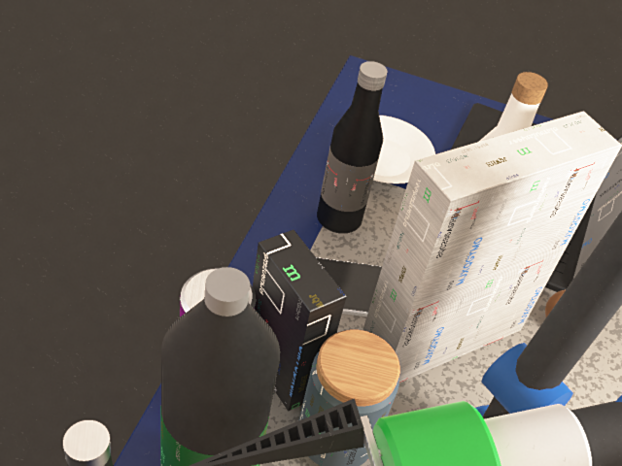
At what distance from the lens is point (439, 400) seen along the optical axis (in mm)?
869

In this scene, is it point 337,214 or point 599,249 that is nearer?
point 599,249

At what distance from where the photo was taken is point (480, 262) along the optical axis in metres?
0.77

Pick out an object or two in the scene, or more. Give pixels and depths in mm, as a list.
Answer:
- jar [349,378]: 712 mm

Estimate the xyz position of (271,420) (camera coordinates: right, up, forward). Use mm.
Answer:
(-40, -193, 824)

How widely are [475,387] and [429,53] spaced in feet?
6.12

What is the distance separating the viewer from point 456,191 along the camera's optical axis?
0.67 meters

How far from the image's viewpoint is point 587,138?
0.74 meters

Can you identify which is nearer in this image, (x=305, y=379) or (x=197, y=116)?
(x=305, y=379)

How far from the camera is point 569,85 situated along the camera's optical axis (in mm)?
2568

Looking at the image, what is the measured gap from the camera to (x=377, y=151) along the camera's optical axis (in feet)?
3.07

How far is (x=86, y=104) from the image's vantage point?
7.168 feet

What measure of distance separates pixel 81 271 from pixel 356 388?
4.005 feet

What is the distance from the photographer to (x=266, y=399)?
601mm

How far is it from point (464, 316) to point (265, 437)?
367 millimetres

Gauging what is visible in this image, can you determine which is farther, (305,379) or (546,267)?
(546,267)

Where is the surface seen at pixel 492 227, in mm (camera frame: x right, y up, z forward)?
(164, 5, 728)

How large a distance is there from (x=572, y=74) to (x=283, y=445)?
2.36 m
